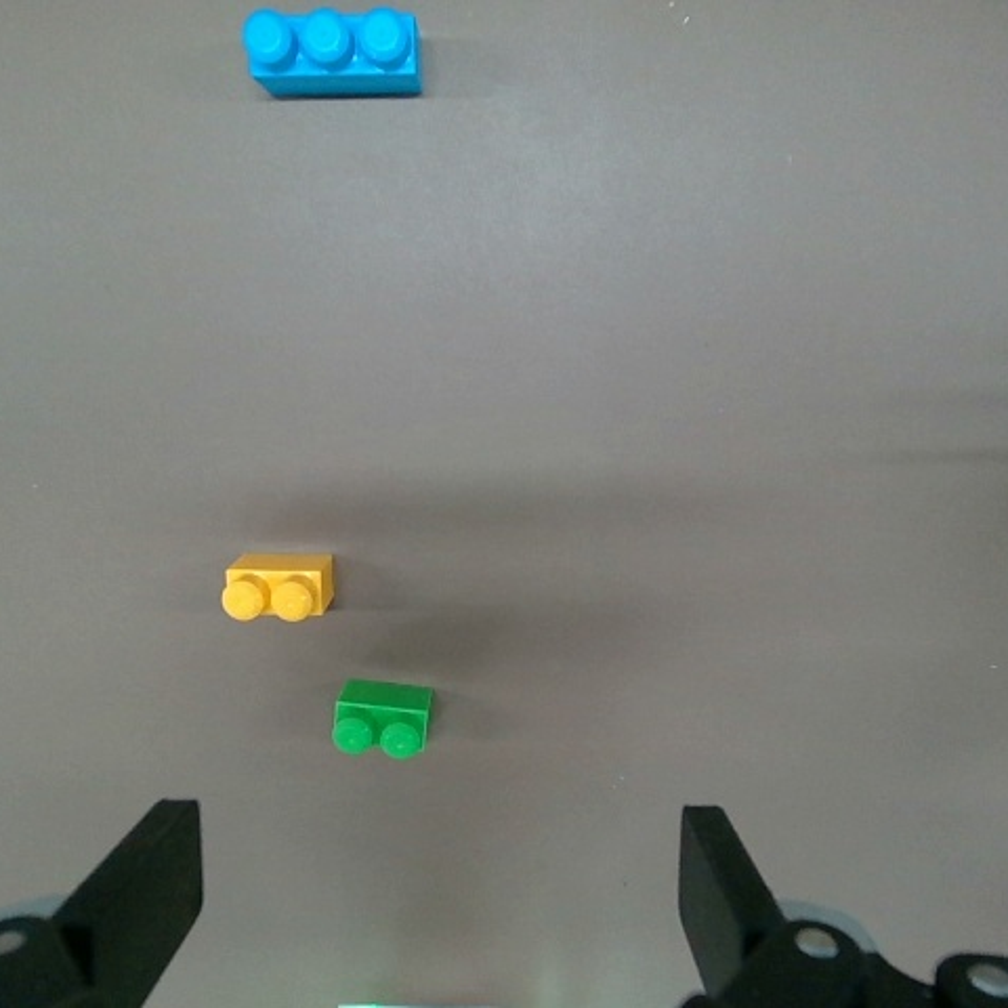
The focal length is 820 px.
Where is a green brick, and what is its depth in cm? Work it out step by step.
Pixel: (385, 717)
Endpoints: (335, 715), (430, 724)
Size in pixels = √((430 − 335)² + (724 − 715)²) = 95 px
Actual size ≈ 6.3 cm
Depth = focal length × actual size ÷ size in pixels = 820 × 6.3 ÷ 95 = 54.4 cm
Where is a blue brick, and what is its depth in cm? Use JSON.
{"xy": [332, 49], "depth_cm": 44.7}
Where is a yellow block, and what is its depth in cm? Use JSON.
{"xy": [278, 586], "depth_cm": 53.0}
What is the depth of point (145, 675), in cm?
59.5
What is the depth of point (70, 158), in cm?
49.5
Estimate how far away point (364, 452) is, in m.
0.546
